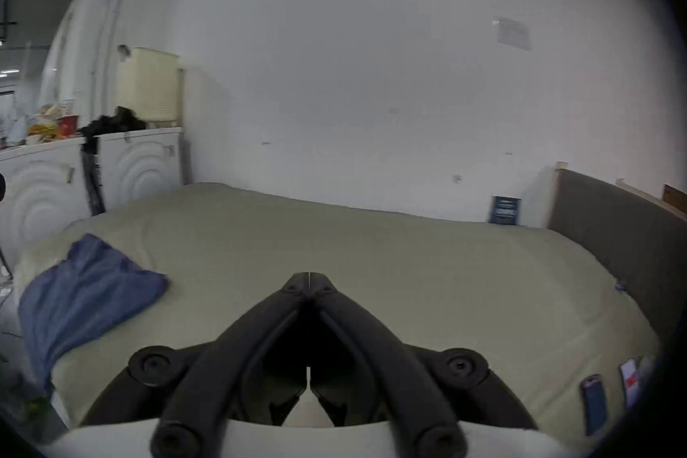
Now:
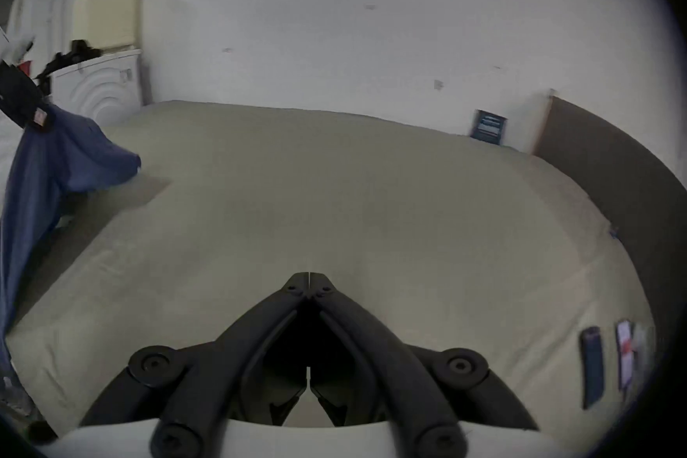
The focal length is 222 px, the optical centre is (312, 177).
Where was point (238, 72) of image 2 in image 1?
[276, 165]
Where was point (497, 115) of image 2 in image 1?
[511, 197]
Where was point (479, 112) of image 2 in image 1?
[495, 198]
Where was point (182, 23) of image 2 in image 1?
[224, 110]
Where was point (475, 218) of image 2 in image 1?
[487, 307]
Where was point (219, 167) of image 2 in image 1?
[276, 270]
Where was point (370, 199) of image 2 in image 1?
[403, 301]
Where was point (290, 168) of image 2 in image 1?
[337, 274]
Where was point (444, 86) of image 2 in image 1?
[462, 179]
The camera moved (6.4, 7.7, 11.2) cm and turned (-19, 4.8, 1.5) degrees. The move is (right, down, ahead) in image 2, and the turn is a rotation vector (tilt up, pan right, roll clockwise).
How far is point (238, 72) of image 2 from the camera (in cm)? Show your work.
Match in image 1: (276, 165)
Lens distortion: too large to triangulate
Depth by eye ≈ 97.3 cm
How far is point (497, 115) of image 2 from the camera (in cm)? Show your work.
Match in image 1: (511, 197)
Lens distortion: too large to triangulate
Depth by eye ≈ 76.5 cm
